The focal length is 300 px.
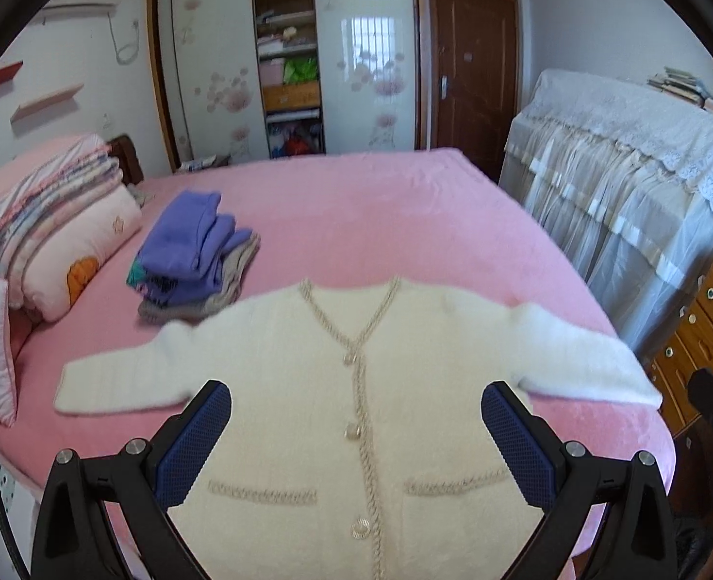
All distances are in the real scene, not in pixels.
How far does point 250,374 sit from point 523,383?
442 millimetres

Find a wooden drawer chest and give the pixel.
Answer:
[704, 339]

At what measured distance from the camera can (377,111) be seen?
193.6 cm

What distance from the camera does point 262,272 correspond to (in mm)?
699

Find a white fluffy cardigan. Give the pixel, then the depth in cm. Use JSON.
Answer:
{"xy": [306, 387], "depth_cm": 43.4}

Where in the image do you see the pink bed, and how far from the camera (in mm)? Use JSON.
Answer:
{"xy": [403, 222], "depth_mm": 840}

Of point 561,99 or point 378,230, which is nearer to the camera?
point 378,230

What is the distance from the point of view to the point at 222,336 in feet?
1.681

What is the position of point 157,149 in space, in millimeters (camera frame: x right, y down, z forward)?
(-1623, -1170, 1849)

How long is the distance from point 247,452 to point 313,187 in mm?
1002

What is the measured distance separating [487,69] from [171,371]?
3231 mm

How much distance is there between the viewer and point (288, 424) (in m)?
0.384

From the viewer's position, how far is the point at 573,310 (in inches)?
20.79

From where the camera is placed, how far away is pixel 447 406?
397 mm

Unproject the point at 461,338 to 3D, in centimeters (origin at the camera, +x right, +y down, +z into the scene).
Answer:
(18.3, 8.3, 49.1)

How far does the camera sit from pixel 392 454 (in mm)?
345

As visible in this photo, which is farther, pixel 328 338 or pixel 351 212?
pixel 351 212

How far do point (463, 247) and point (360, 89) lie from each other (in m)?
1.761

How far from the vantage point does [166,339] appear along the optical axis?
0.487 m

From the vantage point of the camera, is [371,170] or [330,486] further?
[371,170]
